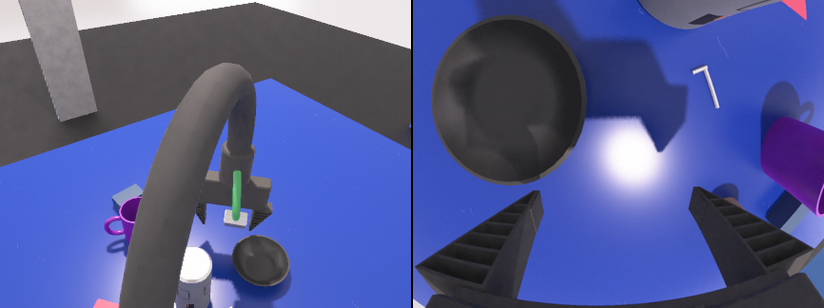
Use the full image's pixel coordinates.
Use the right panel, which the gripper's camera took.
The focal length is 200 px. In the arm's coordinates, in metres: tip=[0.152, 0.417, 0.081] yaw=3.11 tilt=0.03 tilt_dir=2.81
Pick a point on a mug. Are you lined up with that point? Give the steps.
Mug: at (796, 161)
Going straight down, the gripper lands at: (611, 167)
Offset right in the image ≈ 0.154 m
Offset up in the image ≈ 0.022 m
Image right, in the arm's axes = (cos(yaw), sin(yaw)) = (cos(3.11), sin(3.11)) = (-1.000, 0.032)
Image up, in the arm's axes = (-sin(yaw), cos(yaw)) = (-0.032, -1.000)
Move = offset right × image right + offset up × image up = 0.154 × (-1.000, 0.032) + 0.022 × (-0.032, -1.000) = (-0.155, -0.017) m
Target = tip + move = (0.152, 0.417) + (-0.155, -0.017) = (-0.003, 0.400) m
Distance to move = √((-0.155)² + (-0.017)²) = 0.156 m
Lined up (within 0.02 m)? 0.156 ≥ 0.02, so no
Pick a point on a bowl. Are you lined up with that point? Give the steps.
Bowl: at (509, 99)
Going straight down, the gripper lands at: (611, 167)
Offset right in the image ≈ -0.075 m
Offset up in the image ≈ 0.058 m
Image right, in the arm's axes = (cos(yaw), sin(yaw)) = (cos(3.11), sin(3.11)) = (-1.000, 0.032)
Image up, in the arm's axes = (-sin(yaw), cos(yaw)) = (-0.032, -1.000)
Move = offset right × image right + offset up × image up = -0.075 × (-1.000, 0.032) + 0.058 × (-0.032, -1.000) = (0.073, -0.060) m
Target = tip + move = (0.152, 0.417) + (0.073, -0.060) = (0.225, 0.357) m
Distance to move = √(0.073² + (-0.060)²) = 0.094 m
Lined up (within 0.02 m)? 0.094 ≥ 0.02, so no
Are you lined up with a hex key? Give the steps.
Hex key: at (709, 81)
Going straight down, the gripper lands at: (611, 167)
Offset right in the image ≈ 0.076 m
Offset up in the image ≈ 0.071 m
Image right, in the arm's axes = (cos(yaw), sin(yaw)) = (cos(3.11), sin(3.11)) = (-1.000, 0.032)
Image up, in the arm's axes = (-sin(yaw), cos(yaw)) = (-0.032, -1.000)
Move = offset right × image right + offset up × image up = 0.076 × (-1.000, 0.032) + 0.071 × (-0.032, -1.000) = (-0.078, -0.069) m
Target = tip + move = (0.152, 0.417) + (-0.078, -0.069) = (0.074, 0.348) m
Distance to move = √((-0.078)² + (-0.069)²) = 0.104 m
Lined up (within 0.02 m)? 0.104 ≥ 0.02, so no
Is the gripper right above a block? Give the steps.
Block: at (788, 213)
Going straight down, the gripper lands at: (611, 167)
Offset right in the image ≈ 0.221 m
Offset up in the image ≈ -0.061 m
Image right, in the arm's axes = (cos(yaw), sin(yaw)) = (cos(3.11), sin(3.11)) = (-1.000, 0.032)
Image up, in the arm's axes = (-sin(yaw), cos(yaw)) = (-0.032, -1.000)
Move = offset right × image right + offset up × image up = 0.221 × (-1.000, 0.032) + (-0.061) × (-0.032, -1.000) = (-0.219, 0.068) m
Target = tip + move = (0.152, 0.417) + (-0.219, 0.068) = (-0.067, 0.485) m
Distance to move = √((-0.219)² + 0.068²) = 0.229 m
Lined up (within 0.02 m)? 0.229 ≥ 0.02, so no
